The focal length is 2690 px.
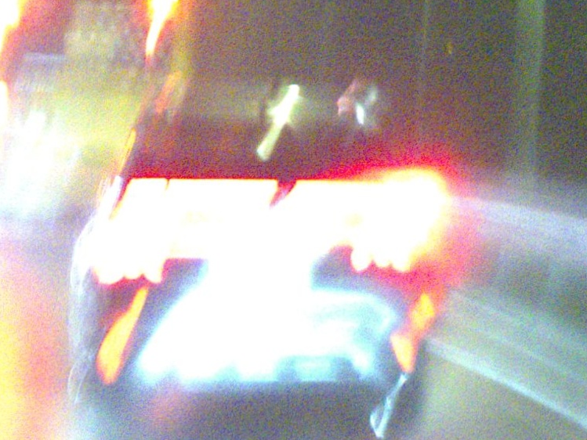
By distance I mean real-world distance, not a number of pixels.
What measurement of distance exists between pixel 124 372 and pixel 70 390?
26 centimetres

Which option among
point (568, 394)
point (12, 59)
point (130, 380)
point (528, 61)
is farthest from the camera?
point (12, 59)

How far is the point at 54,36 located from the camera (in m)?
32.4

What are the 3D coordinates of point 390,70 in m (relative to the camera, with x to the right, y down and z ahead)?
(0.45, -0.69, 12.49)

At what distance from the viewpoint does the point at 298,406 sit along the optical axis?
1243cm

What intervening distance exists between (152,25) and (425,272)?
2043cm

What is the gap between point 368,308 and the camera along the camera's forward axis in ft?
40.9

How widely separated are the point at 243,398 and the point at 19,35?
20.4 m

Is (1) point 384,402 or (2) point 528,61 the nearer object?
(1) point 384,402

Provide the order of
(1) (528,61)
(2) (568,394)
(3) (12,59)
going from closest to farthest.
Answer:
(2) (568,394), (1) (528,61), (3) (12,59)

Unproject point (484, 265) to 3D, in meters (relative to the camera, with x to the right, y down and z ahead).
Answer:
(0.89, 0.21, 12.43)

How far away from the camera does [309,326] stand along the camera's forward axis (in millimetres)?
12407

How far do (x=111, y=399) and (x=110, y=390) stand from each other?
64mm

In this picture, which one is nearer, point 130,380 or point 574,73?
point 130,380

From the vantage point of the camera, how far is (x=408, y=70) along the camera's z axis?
12.5 m

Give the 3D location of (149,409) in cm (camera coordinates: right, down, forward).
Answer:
(-66, 86, 1234)

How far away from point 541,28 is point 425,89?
41.9 ft

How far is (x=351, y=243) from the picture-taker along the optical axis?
12.5 m

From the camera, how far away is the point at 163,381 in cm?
1239

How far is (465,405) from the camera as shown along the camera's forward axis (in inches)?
491

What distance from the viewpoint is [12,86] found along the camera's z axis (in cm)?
3226

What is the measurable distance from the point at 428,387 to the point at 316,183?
107cm

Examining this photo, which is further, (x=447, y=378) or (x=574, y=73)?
(x=574, y=73)
